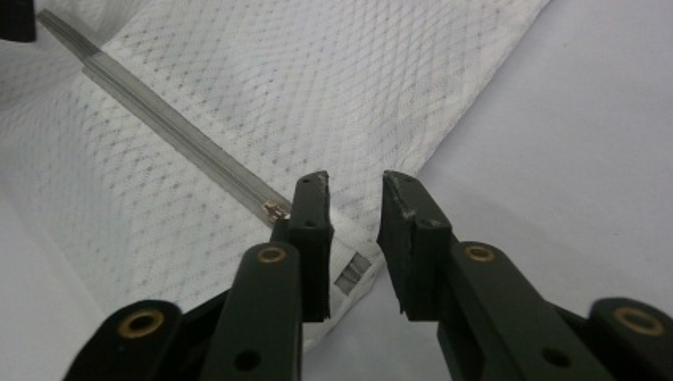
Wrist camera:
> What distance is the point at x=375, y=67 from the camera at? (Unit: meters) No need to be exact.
0.17 m
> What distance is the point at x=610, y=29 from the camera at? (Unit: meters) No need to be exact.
0.15 m
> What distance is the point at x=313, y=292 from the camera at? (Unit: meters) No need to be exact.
0.08 m
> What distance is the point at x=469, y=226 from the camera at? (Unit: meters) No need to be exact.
0.13 m
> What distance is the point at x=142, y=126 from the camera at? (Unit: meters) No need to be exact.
0.17 m
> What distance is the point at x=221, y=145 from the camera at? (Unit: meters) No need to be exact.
0.16 m
